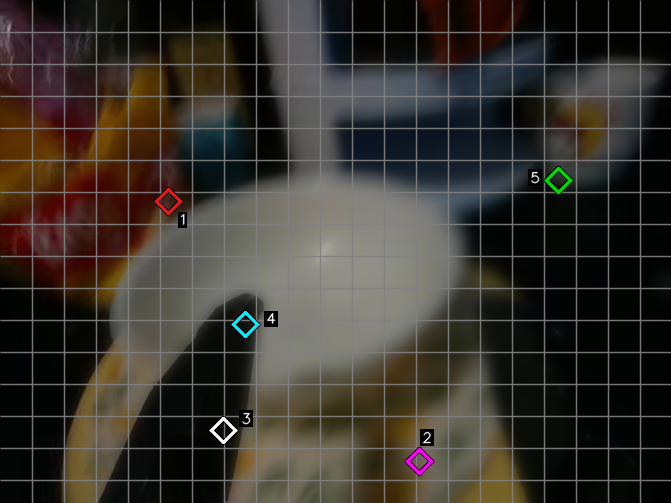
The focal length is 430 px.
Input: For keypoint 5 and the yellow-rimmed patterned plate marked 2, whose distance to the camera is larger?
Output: keypoint 5
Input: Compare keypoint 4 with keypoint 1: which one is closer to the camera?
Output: keypoint 4
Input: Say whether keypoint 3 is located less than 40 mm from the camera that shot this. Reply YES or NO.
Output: NO.
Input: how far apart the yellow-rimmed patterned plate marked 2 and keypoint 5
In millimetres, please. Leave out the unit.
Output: 294
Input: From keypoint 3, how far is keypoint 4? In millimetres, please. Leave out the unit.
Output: 24
